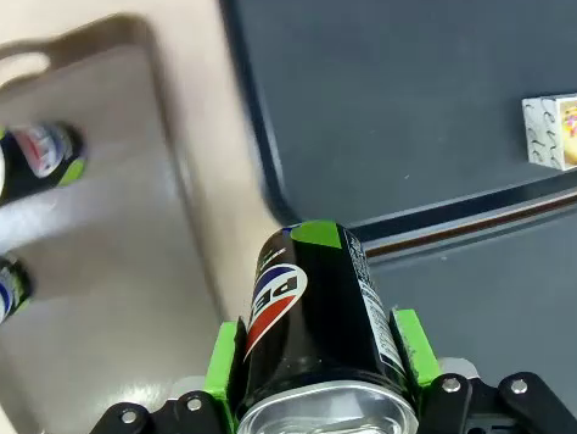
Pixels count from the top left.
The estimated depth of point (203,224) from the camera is 0.337 metres.
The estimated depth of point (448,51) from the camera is 0.298 metres.
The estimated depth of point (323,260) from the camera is 0.159 metres.
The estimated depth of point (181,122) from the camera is 0.320 metres.
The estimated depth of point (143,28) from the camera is 0.288 metres.
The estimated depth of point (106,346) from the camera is 0.366 metres.
